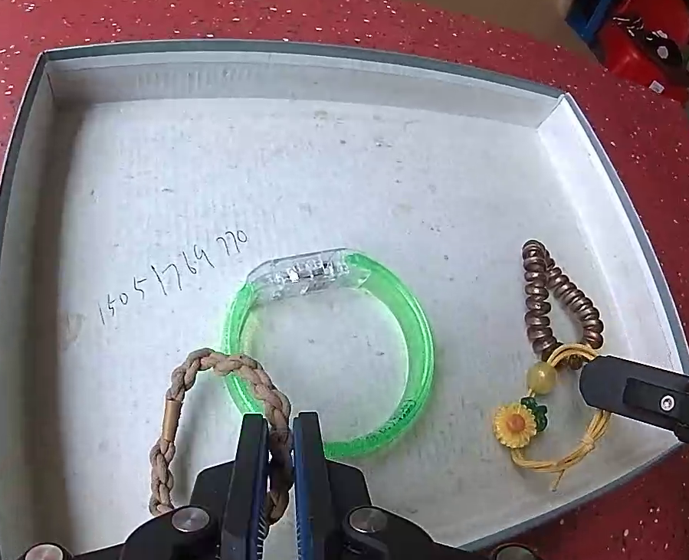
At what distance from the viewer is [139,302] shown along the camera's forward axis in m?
0.151

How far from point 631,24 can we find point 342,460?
192.5 cm

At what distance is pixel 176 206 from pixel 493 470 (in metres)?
0.158

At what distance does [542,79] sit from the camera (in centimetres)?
32.1

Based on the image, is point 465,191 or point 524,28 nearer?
point 465,191

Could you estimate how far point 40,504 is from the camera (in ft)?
0.360

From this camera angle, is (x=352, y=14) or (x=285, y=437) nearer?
(x=285, y=437)

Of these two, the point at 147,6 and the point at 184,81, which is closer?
the point at 184,81

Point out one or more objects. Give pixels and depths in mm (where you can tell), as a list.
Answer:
- grey tray (1, 257): 116 mm
- green bangle (410, 334)
- sunflower charm (515, 424): 166 mm
- braided tan bracelet (191, 394)

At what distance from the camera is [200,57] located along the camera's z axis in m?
0.182

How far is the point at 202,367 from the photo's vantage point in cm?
13.4

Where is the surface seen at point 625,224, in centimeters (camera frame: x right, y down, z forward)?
(15.9, -3.3, 23.1)

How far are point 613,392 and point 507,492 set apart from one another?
55mm

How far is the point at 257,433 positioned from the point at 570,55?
1.403 feet

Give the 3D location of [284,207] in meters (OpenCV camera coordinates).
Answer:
(-0.023, -0.029, 0.186)

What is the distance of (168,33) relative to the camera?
22.7 centimetres

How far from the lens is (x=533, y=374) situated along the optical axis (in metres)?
0.184

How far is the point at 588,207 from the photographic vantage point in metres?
0.253
